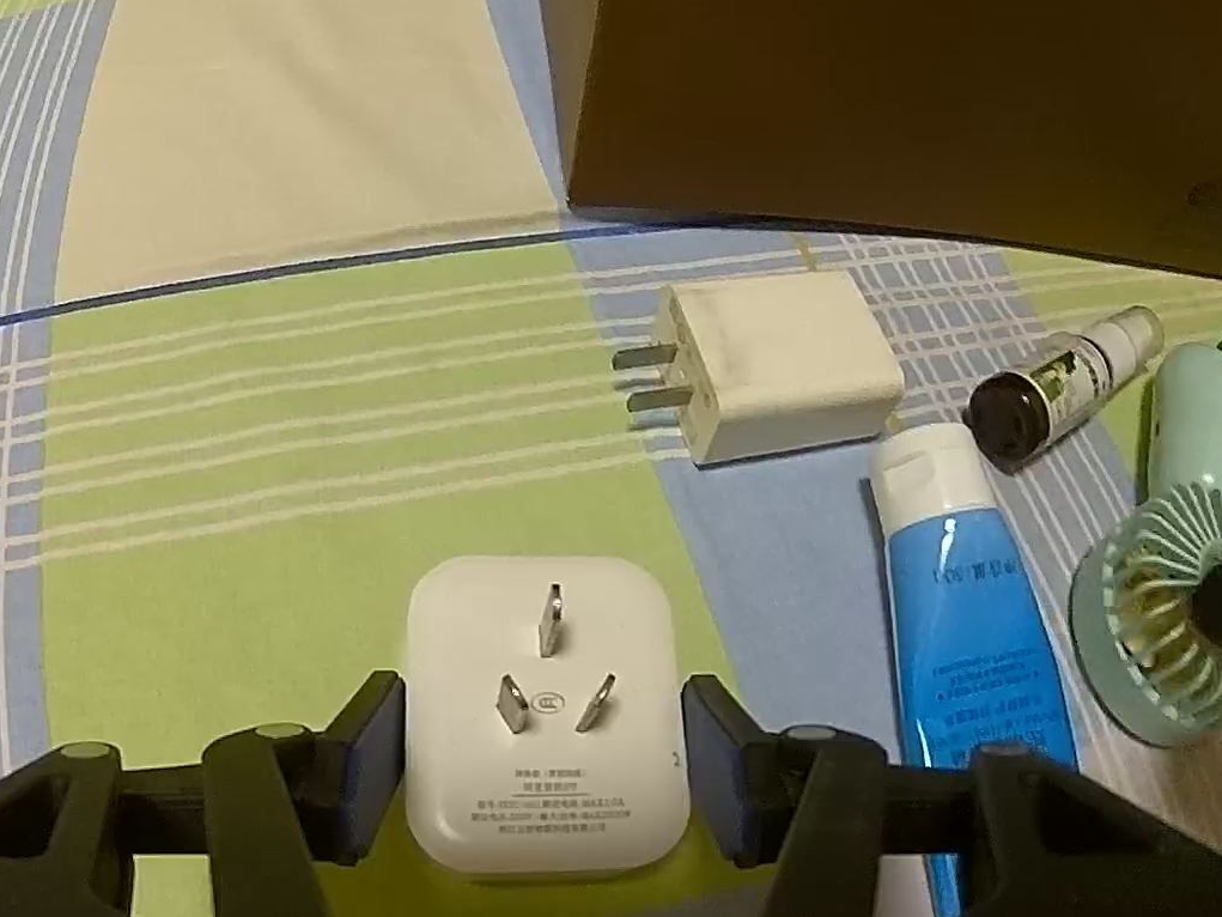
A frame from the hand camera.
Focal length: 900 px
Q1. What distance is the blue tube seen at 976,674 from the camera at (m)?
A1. Approx. 0.175 meters

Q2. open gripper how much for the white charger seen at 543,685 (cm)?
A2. Approx. 4.4 centimeters

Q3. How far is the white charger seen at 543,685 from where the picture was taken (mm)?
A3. Approx. 142 millimeters

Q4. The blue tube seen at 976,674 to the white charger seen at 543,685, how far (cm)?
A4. Approx. 10.0 centimeters

